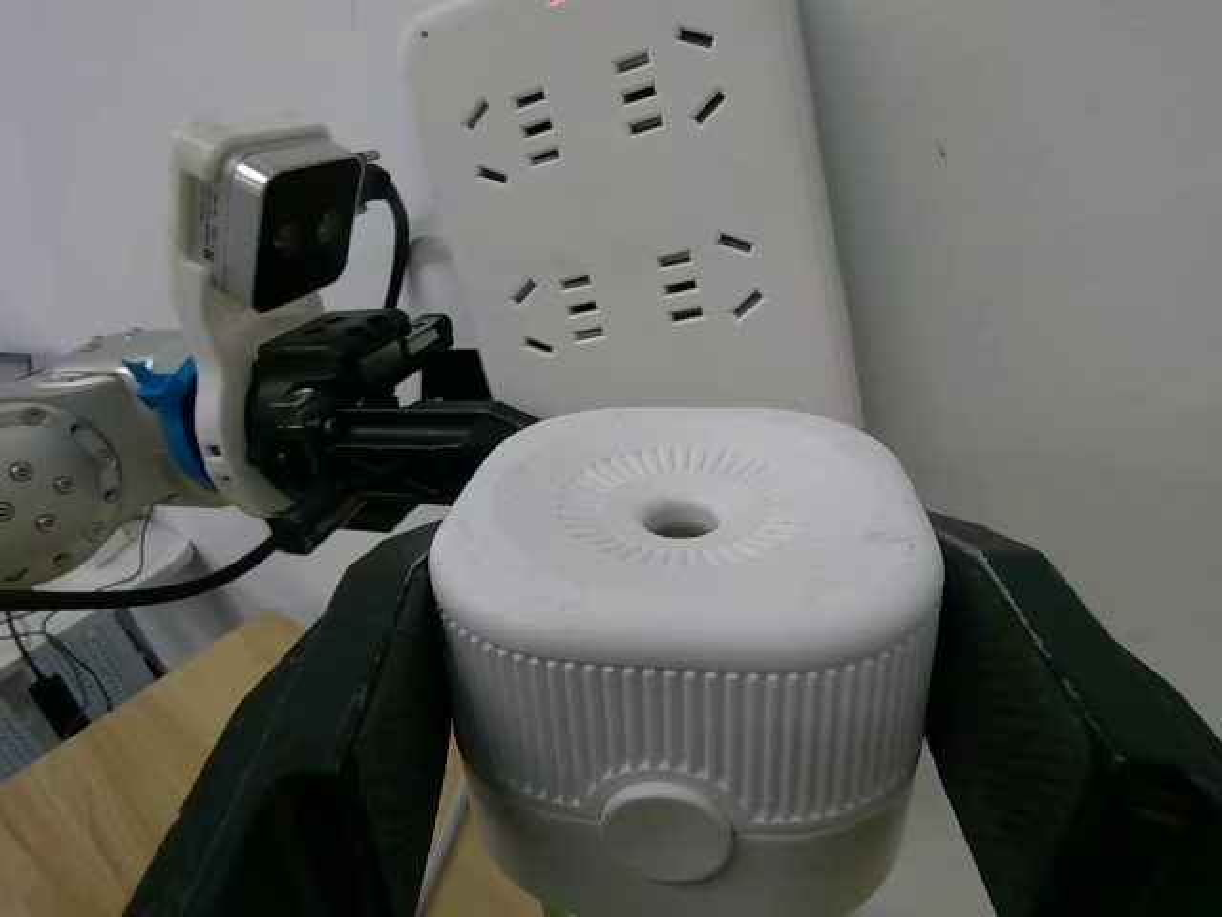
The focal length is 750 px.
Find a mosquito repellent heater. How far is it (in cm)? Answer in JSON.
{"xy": [690, 597], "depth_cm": 7.1}
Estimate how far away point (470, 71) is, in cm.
14.2
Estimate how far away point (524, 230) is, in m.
0.154
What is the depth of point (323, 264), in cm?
20.4
